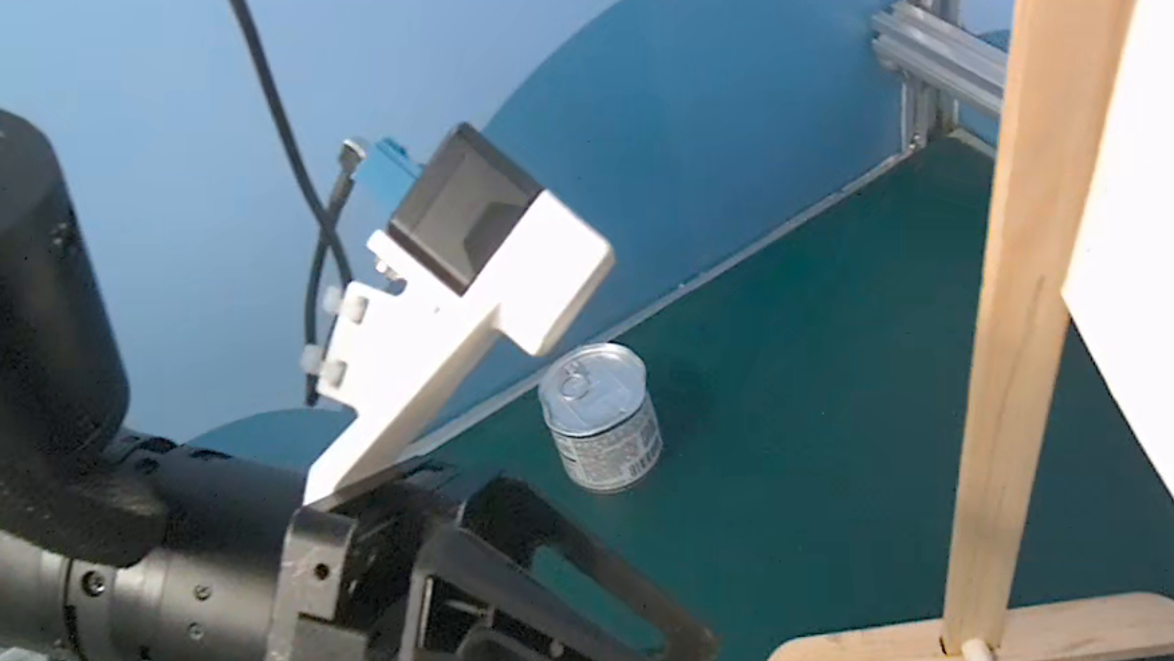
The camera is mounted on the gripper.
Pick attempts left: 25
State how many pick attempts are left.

There are 25 pick attempts left.

Width of the small can at (601, 416) please.

70 mm.

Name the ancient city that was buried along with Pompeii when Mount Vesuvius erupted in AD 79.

Herculaneum was also buried by the eruption of Mount Vesuvius in AD 79.

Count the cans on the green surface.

One can

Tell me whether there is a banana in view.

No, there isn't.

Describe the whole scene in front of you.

A black robot arm with a white bracket reaches in from the left over a dark green surface, where a silver can with a pull tab stands near the edge. A wooden frame is on the right, and behind the surface is a wall in shades of blue with a metal rail in the upper right corner.

